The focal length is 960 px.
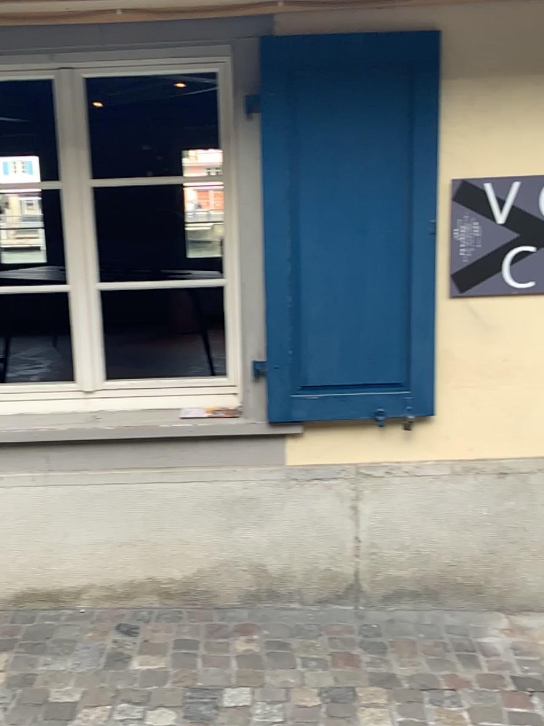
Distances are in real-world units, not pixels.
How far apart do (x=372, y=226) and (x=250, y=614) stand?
1403 millimetres

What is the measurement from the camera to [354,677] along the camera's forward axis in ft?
9.67

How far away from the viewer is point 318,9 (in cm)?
291

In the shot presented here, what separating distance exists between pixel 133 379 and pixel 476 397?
1.23 m

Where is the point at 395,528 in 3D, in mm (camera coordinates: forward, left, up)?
(3386, -432, -583)

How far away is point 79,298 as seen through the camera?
3446mm

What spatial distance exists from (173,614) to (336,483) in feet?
2.41

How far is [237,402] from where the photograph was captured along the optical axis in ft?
11.0

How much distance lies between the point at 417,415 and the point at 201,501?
0.81 meters

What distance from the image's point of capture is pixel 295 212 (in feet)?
10.4

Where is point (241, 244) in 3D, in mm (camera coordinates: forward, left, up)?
(3180, 102, 394)

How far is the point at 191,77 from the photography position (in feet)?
10.6

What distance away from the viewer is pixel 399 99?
3.14 metres

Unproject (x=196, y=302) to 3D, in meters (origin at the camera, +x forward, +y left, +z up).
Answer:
(3.51, 0.28, 0.22)

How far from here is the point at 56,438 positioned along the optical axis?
3292mm

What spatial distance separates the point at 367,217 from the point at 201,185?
62cm

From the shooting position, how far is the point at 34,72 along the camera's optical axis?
3233 mm
